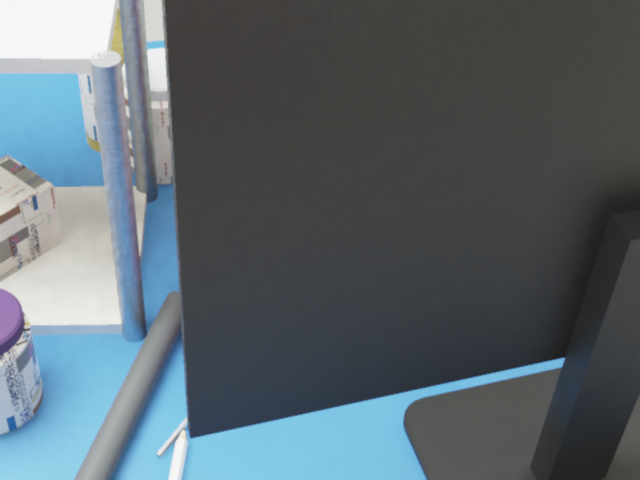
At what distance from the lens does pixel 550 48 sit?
54.0 cm

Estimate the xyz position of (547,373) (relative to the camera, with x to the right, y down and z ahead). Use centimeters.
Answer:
(20.0, 11.7, 90.0)

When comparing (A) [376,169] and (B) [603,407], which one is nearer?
(A) [376,169]

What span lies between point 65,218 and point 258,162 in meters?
0.53

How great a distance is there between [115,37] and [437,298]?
525 millimetres

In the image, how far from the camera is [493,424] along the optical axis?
856 mm

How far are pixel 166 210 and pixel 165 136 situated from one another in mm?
76

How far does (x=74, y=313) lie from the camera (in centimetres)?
92.1

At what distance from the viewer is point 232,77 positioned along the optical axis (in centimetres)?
49.2

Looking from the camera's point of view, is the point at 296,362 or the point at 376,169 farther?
the point at 296,362

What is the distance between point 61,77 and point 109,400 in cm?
49.6

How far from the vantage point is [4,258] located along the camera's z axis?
934 millimetres

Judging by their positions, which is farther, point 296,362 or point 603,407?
point 603,407

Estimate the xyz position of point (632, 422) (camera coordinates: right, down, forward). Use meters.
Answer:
(0.263, 0.154, 0.865)

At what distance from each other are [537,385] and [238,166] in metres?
0.46

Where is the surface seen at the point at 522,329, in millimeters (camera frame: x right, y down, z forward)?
(138, 61, 700)

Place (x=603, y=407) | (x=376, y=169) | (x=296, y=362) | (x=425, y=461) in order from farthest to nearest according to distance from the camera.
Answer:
(x=425, y=461) > (x=603, y=407) > (x=296, y=362) > (x=376, y=169)

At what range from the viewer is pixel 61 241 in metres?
0.98

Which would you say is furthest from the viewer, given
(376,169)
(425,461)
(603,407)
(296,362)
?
(425,461)

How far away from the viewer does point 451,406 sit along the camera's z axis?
0.87 metres

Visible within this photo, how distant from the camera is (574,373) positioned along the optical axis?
72.6 cm

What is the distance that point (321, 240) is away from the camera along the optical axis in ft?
1.92

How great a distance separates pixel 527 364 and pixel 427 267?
150 millimetres
